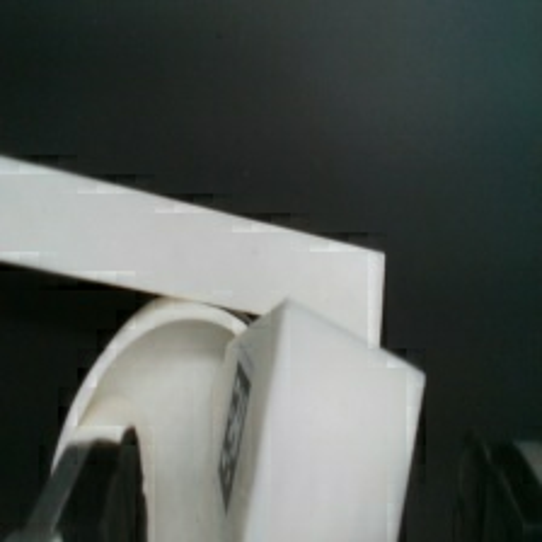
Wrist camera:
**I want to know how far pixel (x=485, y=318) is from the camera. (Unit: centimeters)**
20.1

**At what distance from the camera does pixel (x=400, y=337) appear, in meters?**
0.192

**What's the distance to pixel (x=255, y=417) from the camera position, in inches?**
3.4

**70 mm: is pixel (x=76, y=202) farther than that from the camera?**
Yes.

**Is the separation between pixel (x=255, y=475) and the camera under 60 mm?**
No.

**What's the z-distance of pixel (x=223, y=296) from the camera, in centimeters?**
14.6

